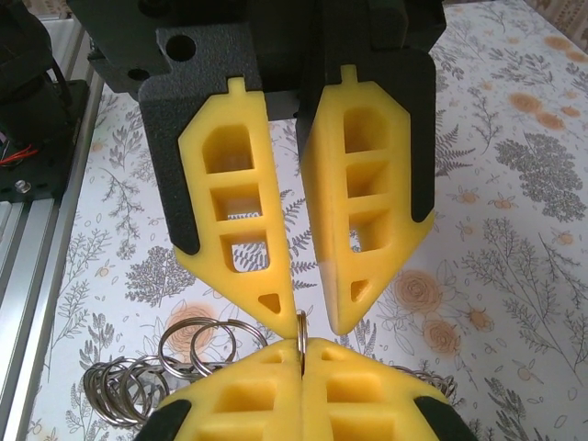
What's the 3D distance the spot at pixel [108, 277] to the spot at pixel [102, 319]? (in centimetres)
3.9 cm
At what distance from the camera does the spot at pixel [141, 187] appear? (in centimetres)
38.0 cm
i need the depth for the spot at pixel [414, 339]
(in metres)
0.289 m
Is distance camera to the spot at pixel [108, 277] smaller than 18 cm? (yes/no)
no
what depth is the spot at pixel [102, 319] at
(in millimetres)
297 mm
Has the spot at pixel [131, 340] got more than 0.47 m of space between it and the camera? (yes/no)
no
